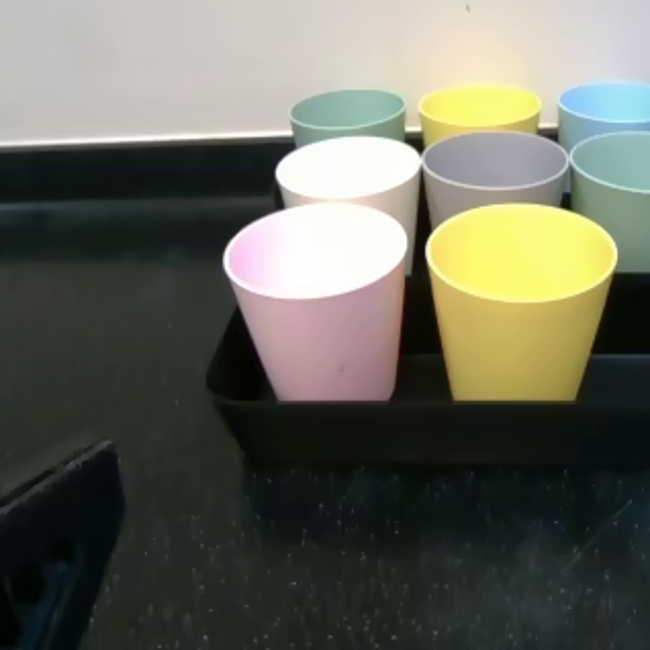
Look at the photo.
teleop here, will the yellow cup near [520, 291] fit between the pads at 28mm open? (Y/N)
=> N
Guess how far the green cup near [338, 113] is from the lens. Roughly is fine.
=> 426mm
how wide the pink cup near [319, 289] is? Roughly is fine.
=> 63mm
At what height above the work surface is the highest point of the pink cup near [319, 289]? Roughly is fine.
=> 92mm
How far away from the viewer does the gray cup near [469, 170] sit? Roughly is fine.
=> 362mm
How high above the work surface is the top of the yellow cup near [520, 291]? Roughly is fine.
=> 92mm
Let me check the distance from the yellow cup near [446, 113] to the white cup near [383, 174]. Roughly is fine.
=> 89mm
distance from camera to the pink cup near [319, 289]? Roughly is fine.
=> 293mm
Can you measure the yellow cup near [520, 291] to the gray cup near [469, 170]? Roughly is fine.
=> 95mm
